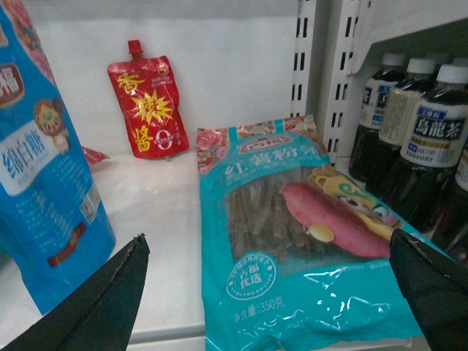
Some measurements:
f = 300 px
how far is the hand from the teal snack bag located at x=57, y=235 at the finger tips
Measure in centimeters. Roughly 19.1 cm.
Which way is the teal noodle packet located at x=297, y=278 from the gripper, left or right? Right, as far as I can tell.
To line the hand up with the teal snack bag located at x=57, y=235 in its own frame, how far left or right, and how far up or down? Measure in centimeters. You'd move 14.6 cm to the left and 7.6 cm down.
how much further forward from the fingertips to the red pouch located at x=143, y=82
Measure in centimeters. Roughly 38.2 cm ahead of the tips.
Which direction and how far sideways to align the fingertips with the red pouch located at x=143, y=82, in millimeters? Estimate: 151 mm to the left.
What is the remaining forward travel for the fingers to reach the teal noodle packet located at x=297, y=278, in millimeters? 77 mm in the pointing direction.
